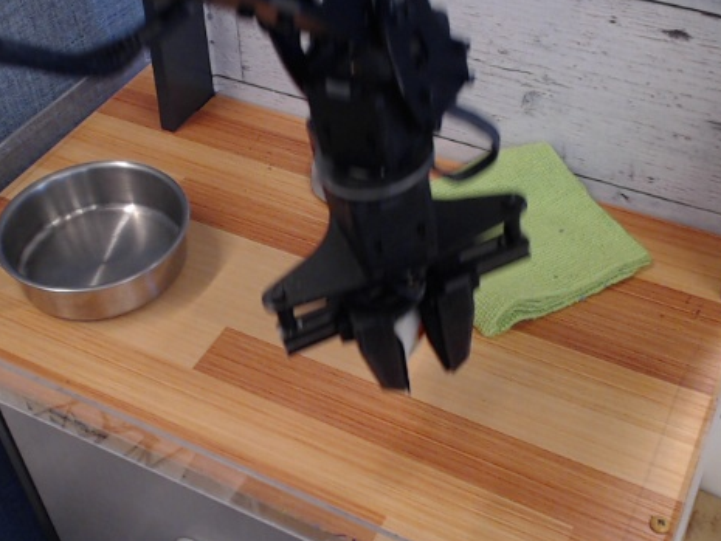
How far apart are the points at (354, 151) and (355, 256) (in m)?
0.055
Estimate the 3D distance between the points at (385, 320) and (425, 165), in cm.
6.8
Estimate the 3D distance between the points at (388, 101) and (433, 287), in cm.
9.7
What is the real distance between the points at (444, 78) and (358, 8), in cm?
5.6
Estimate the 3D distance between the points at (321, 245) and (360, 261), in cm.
2.1
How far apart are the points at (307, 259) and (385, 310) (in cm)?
3.4
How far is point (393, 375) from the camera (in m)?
0.370
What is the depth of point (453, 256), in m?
0.349
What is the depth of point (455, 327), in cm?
36.3
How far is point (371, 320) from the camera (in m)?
0.343
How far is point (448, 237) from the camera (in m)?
0.341
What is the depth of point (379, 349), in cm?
35.5
